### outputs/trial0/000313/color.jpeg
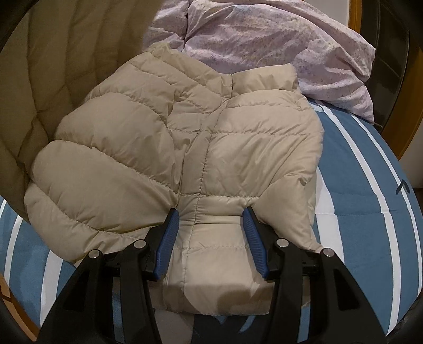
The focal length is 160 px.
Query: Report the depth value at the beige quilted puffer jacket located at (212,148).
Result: 13.9 cm
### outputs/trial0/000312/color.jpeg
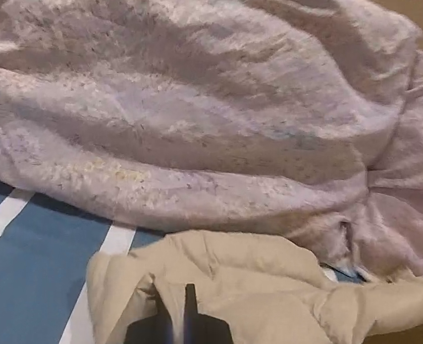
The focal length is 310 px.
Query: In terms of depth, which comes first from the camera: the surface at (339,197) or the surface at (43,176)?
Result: the surface at (43,176)
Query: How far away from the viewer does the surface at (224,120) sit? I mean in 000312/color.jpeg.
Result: 31.8 cm
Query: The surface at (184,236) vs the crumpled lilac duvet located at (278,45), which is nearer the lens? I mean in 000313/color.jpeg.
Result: the surface at (184,236)
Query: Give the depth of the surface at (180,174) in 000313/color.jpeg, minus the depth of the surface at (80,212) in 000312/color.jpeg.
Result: -19.4 cm
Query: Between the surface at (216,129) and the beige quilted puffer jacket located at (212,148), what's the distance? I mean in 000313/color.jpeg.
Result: 2.4 cm
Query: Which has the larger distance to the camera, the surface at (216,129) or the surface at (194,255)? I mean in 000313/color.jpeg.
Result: the surface at (216,129)
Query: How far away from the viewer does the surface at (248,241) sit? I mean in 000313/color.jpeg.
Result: 9.9 cm
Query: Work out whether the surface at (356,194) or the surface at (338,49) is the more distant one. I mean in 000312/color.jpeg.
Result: the surface at (356,194)
